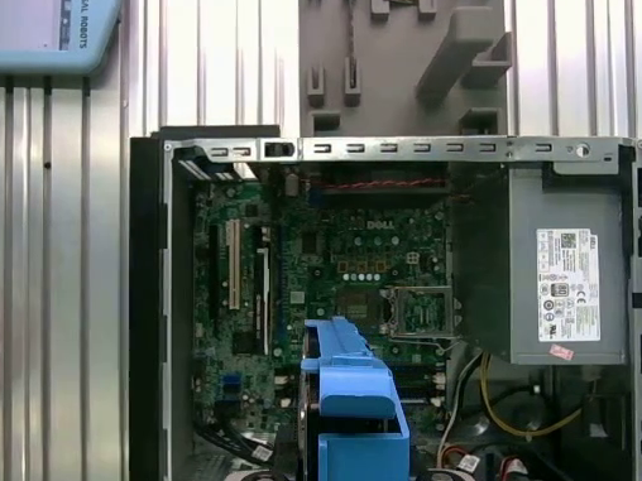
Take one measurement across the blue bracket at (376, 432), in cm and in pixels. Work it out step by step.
Actual size ≈ 2.2 cm
Endpoints: (319, 438), (408, 430)
Apparent size = √((408 - 319)² + (438 - 430)²) = 89 px
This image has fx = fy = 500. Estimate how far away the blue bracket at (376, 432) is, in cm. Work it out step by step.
Depth = focal length × actual size / apparent size = 500 × 2.2 / 89 = 12.4 cm
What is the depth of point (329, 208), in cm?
48.7
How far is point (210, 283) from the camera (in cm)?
48.3
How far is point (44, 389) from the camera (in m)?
0.508
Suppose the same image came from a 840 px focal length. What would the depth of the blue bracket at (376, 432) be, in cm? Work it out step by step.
Depth = focal length × actual size / apparent size = 840 × 2.2 / 89 = 20.8 cm
